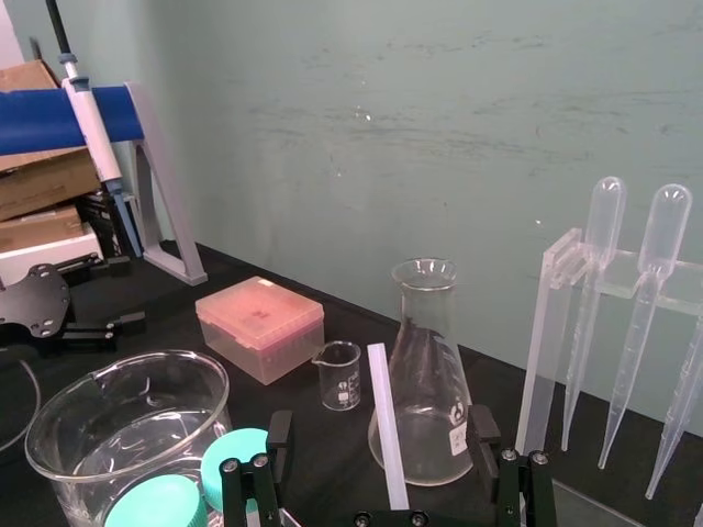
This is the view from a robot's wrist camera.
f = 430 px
Is the surface at (99, 48) at less than 2 meters from the camera?
=> Yes.
Who is nearer to the camera, the surface at (149, 222) or the surface at (283, 219)?
=> The surface at (149, 222).
So how far away from us is the surface at (680, 323) in this picture?
=> Roughly 0.532 meters.
What's the depth of the surface at (465, 217) in this frame?
=> Roughly 0.710 meters.
Depth of the surface at (557, 258) from the viewer?
=> Roughly 0.202 meters.
how far the surface at (149, 222) from the surface at (465, 217)
=> Roughly 0.515 meters.
